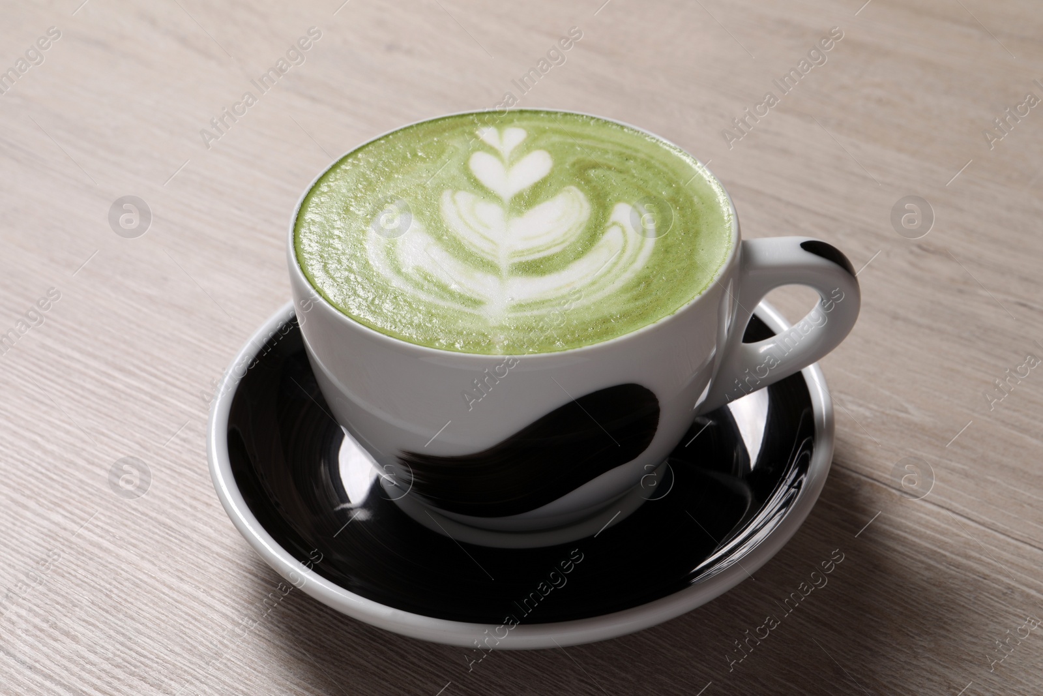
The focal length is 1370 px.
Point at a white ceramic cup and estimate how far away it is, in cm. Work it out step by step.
Position in the image: (571, 389)
Opposite edges: (362, 443), (850, 327)
Span in the image = sqrt((850 - 362)^2 + (443 - 327)^2) = 502 px
Real span: about 11.8 cm
Depth = focal length * real span / span in the image = 1370 * 11.8 / 502 = 32.2 cm
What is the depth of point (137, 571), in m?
0.343
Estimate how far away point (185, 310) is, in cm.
42.6
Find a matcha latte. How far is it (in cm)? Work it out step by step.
Position in the image: (514, 231)
Opposite edges: (294, 238), (729, 226)
Span in the image = sqrt((729 - 294)^2 + (238 - 226)^2) = 435 px
Real span: about 10.7 cm
Depth = focal length * real span / span in the image = 1370 * 10.7 / 435 = 33.7 cm
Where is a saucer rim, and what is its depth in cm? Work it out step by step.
Position in the image: (478, 629)
Opposite edges: (233, 520), (791, 535)
Span in the image = sqrt((791 - 233)^2 + (535 - 520)^2) = 558 px
Real span: about 12.6 cm
Depth = focal length * real span / span in the image = 1370 * 12.6 / 558 = 30.9 cm
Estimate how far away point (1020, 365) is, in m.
0.399
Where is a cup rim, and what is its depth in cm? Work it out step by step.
Position in the image: (500, 357)
Opposite edges: (290, 260), (740, 241)
Span in the image = sqrt((740 - 290)^2 + (260 - 241)^2) = 450 px
Real span: about 10.2 cm
Depth = focal length * real span / span in the image = 1370 * 10.2 / 450 = 31.1 cm
